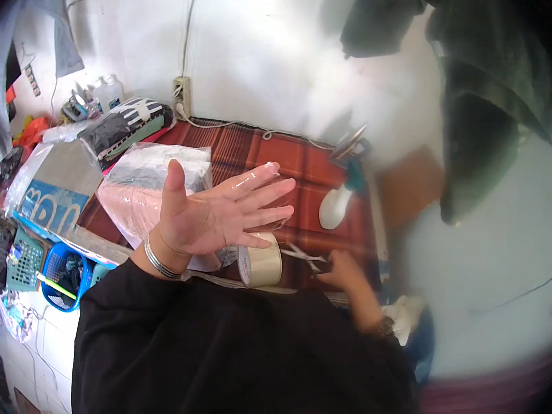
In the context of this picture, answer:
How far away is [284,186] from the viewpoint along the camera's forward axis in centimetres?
23.2

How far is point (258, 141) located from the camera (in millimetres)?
802

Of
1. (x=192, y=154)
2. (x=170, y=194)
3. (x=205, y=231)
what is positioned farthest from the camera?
(x=192, y=154)

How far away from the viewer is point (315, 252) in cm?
59.8

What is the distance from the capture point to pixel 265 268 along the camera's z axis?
30.1 cm

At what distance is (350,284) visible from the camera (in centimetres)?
40.9

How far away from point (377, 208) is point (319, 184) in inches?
9.68

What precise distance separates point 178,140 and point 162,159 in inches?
19.15

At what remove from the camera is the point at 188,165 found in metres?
0.320

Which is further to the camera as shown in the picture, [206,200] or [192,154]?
[192,154]

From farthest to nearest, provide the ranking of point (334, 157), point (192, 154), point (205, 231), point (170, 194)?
point (334, 157), point (192, 154), point (205, 231), point (170, 194)

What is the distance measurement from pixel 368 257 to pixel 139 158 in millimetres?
675

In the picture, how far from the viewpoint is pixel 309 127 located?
0.845 m

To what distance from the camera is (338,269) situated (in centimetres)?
45.0

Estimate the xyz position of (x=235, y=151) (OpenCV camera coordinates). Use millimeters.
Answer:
(-147, -208, 760)

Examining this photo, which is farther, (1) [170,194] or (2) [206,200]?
(2) [206,200]

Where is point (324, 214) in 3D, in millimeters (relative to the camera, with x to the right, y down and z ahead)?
(146, 22, 630)

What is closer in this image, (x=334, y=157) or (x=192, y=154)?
(x=192, y=154)

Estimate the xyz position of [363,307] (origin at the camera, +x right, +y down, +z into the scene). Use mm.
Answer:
(179, 198, 365)

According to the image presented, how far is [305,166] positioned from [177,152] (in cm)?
52.1

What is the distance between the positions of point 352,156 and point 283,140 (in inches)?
11.52

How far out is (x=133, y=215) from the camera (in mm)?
286

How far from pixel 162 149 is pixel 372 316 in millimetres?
524
